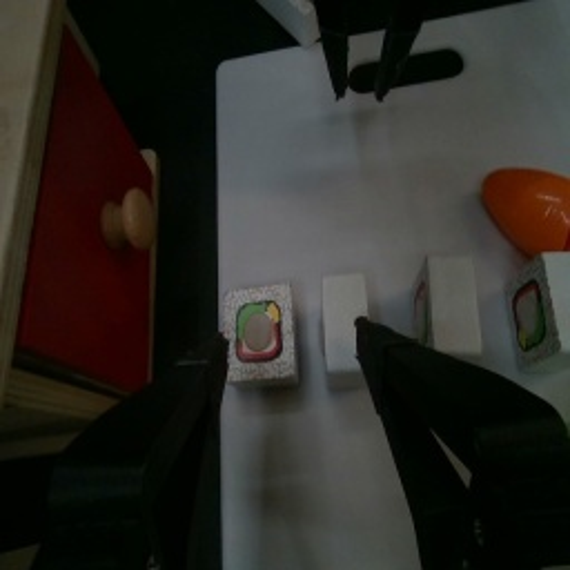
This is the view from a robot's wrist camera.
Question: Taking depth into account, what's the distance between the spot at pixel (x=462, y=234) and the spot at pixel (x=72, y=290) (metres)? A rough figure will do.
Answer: Estimated: 0.21 metres.

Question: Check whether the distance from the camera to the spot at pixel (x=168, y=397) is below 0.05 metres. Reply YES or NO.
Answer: NO

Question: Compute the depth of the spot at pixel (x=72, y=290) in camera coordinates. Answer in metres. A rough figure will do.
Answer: Maybe 0.14 metres.

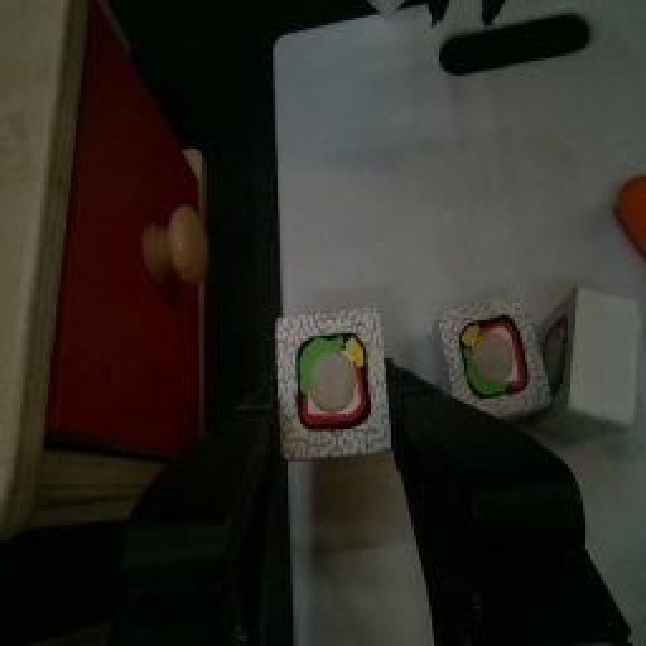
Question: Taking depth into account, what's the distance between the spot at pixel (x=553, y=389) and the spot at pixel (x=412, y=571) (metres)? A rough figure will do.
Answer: Estimated: 0.08 metres.

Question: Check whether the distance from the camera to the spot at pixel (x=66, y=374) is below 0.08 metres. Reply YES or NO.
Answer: NO

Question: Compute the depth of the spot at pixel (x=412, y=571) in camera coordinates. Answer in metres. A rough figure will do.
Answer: Maybe 0.16 metres.

